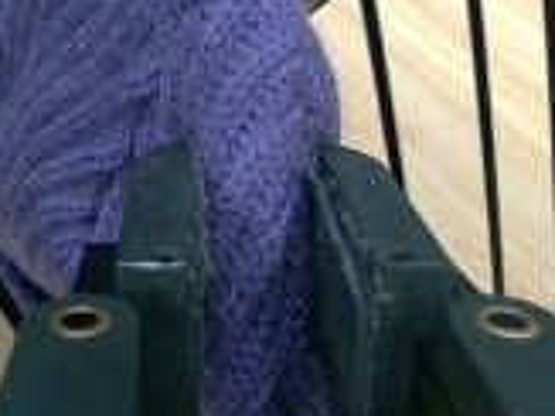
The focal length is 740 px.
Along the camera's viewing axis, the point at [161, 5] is 11.3 cm out.
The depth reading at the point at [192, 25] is 10.9 cm.
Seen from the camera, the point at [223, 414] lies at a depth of 9.5 cm.
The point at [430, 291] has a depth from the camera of 7.9 cm.
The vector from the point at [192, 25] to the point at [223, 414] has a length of 5.6 cm.
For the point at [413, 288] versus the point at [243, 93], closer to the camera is the point at [413, 288].
